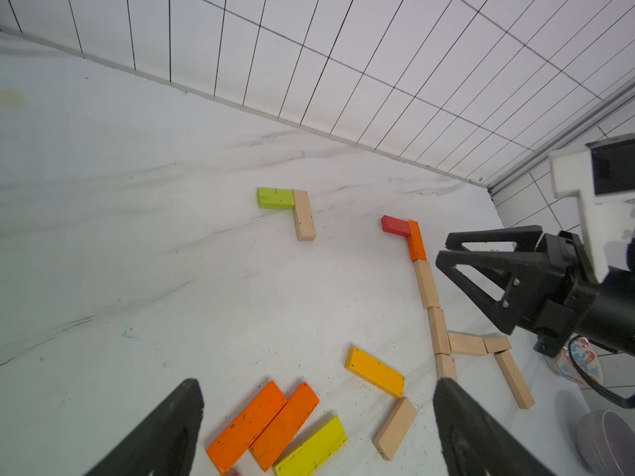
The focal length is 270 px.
Prompt: Sideways and up-down adjustment to point the claw at the yellow block seen at 327,440?
Response: It needs 1.7 cm right and 25.5 cm down.

Prompt: How far is the green block seen at 276,199 from where the fingertips are?
Response: 37.0 cm in a straight line.

Prompt: Robot self-check: advance 30 cm in gripper direction; still short of the wood block seen at 364,365?
Response: No.

Prompt: Measure the sideways offset of the wood block seen at 364,365 from the jaws.
Response: That's 7.3 cm right.

Prompt: How much reach is still needed along the approach axis to get level with the yellow block seen at 327,440?
Response: 12.0 cm from the fingertips.

